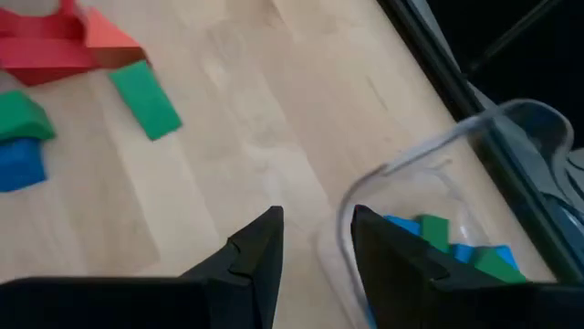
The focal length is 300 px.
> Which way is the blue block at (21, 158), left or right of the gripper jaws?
left
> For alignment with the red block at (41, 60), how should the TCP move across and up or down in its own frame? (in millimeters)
left: 213 mm, then up: 52 mm
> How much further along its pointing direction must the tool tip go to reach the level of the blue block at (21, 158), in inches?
approximately 3.9 in
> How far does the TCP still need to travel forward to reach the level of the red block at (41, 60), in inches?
approximately 6.0 in
